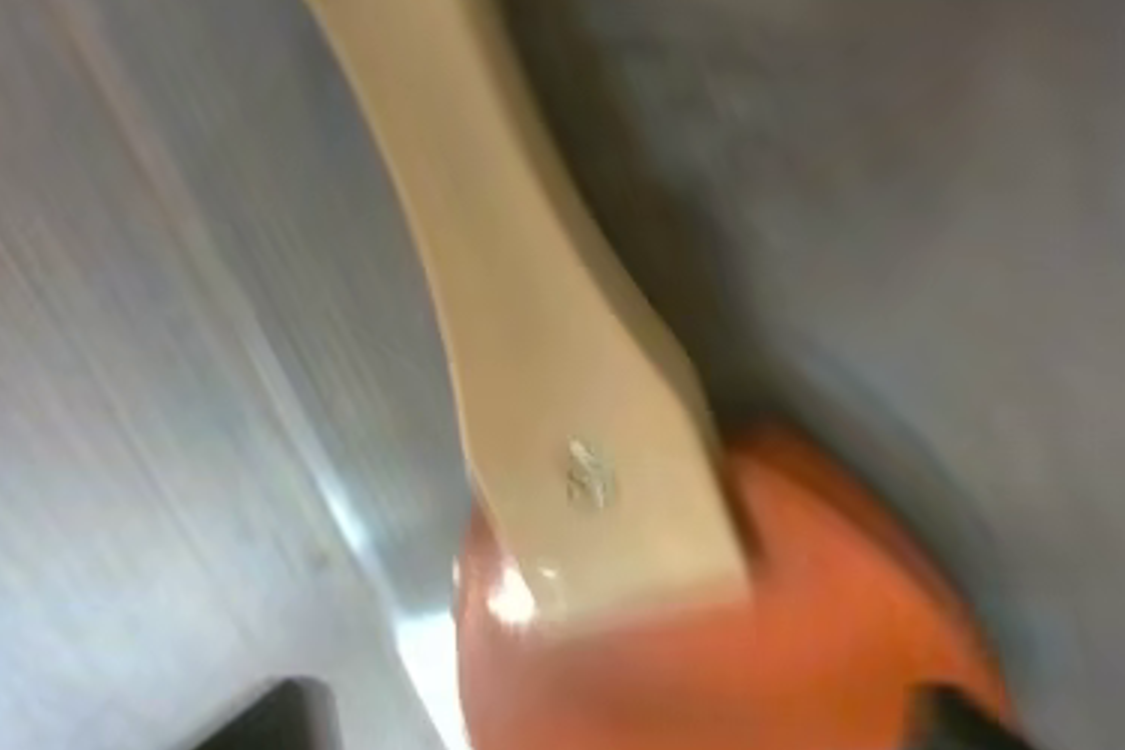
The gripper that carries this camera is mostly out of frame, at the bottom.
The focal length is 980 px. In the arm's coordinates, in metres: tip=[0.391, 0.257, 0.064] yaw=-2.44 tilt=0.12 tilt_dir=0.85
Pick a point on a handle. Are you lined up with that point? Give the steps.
Handle: pixel (577, 391)
Going straight down, the gripper lands at: (647, 475)
Error right in the image ≈ -0.010 m
Error up in the image ≈ 0.012 m
Image right, in the arm's axes = (cos(yaw), sin(yaw)) = (cos(-2.44), sin(-2.44)) = (-0.764, -0.645)
Image up, in the arm's axes = (-sin(yaw), cos(yaw)) = (0.645, -0.764)
Move = error right × image right + error up × image up = -0.010 × (-0.764, -0.645) + 0.012 × (0.645, -0.764) = (0.015, -0.003) m
New position = tip + move = (0.391, 0.257) + (0.015, -0.003) = (0.406, 0.254) m
Distance to move = √(0.015² + (-0.003)²) = 0.015 m
Lined up (within 0.02 m)? 0.015 < 0.02, so yes
